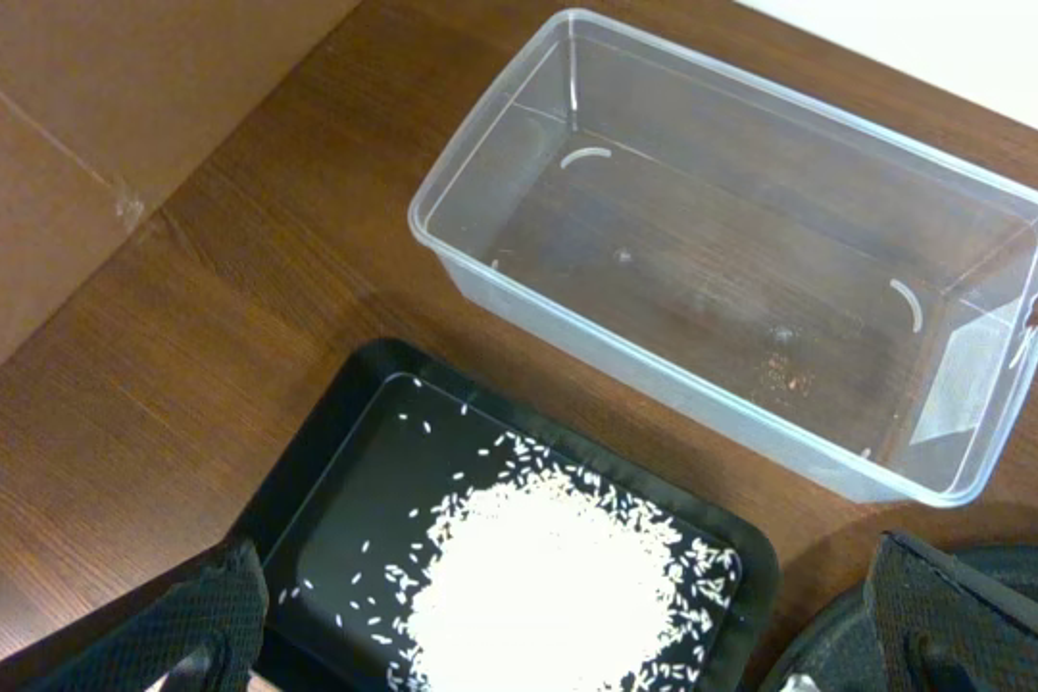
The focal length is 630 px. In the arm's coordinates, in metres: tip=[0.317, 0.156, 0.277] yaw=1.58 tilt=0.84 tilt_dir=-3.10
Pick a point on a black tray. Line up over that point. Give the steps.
Black tray: pixel (335, 498)
Going straight down, the gripper lands at: (582, 591)
Offset right in the image ≈ -0.152 m
Offset up in the image ≈ 0.051 m
Image right, in the arm's axes = (cos(yaw), sin(yaw)) = (cos(1.58), sin(1.58)) = (-0.009, 1.000)
Image up, in the arm's axes = (-sin(yaw), cos(yaw)) = (-1.000, -0.009)
Move = offset right × image right + offset up × image up = -0.152 × (-0.009, 1.000) + 0.051 × (-1.000, -0.009) = (-0.050, -0.152) m
New position = tip + move = (0.317, 0.156) + (-0.050, -0.152) = (0.267, 0.004) m
Length of the move = √((-0.050)² + (-0.152)²) = 0.160 m
Lined up before the move (within 0.02 m)? 0.160 ≥ 0.02, so no
